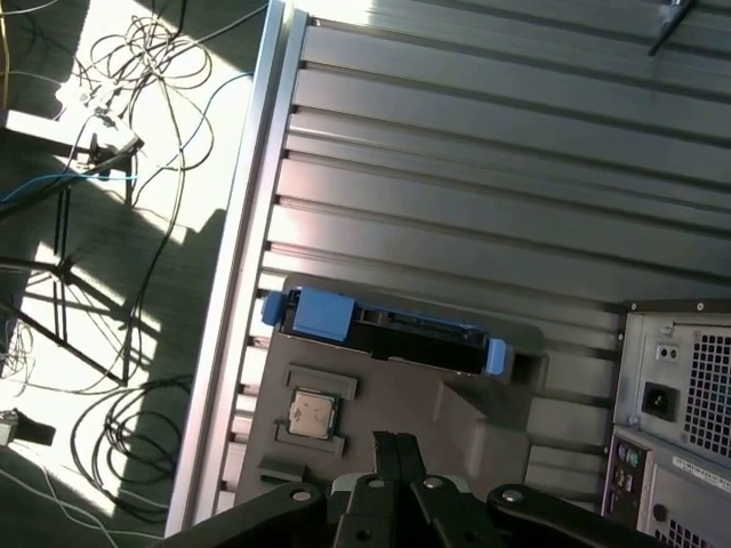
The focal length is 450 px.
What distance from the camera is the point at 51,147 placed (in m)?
1.19

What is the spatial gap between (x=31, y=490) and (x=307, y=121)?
133.9cm

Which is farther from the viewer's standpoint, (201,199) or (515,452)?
(201,199)

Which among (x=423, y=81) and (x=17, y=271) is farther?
(x=17, y=271)

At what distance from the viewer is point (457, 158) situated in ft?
1.26

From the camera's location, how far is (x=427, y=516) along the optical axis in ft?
0.31

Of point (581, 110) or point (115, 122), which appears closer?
point (581, 110)

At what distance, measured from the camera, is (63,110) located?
3.896 ft

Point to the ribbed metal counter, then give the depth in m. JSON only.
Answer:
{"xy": [480, 172], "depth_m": 0.383}

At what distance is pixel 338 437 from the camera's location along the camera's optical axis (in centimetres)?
35.2

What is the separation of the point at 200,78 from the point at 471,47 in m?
1.06

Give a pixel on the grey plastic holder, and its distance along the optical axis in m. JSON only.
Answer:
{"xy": [388, 401], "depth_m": 0.363}

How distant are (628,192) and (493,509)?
36.8 cm

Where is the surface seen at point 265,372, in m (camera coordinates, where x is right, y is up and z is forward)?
(-0.081, -0.075, 0.364)

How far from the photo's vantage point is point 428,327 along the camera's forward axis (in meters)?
0.22

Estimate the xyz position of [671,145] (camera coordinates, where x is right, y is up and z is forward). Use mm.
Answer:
(266, 117, 389)

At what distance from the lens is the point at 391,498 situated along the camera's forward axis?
0.336 ft

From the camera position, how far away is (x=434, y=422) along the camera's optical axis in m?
0.36

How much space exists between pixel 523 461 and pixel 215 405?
25.1cm
